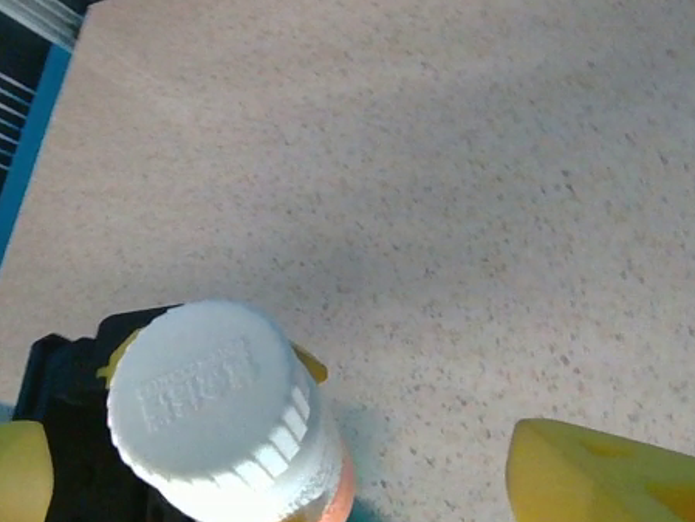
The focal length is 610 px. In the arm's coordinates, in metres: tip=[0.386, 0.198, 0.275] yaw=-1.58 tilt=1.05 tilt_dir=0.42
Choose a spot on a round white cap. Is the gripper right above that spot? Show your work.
Round white cap: at (209, 397)
Where the gripper would land: (606, 494)
Gap right in the image ≈ -0.025 m
Gap up in the image ≈ 0.013 m
Image right, in the arm's axes = (cos(yaw), sin(yaw)) = (cos(-1.58), sin(-1.58)) = (-0.009, -1.000)
Image up, in the arm's axes = (-sin(yaw), cos(yaw)) = (1.000, -0.009)
Move = gap right × image right + gap up × image up = -0.025 × (-0.009, -1.000) + 0.013 × (1.000, -0.009) = (0.013, 0.025) m
Target = tip + move = (0.386, 0.198) + (0.013, 0.025) = (0.399, 0.223) m
Distance to move = √(0.013² + 0.025²) = 0.028 m
Lined up (within 0.02 m)? 0.028 ≥ 0.02, so no
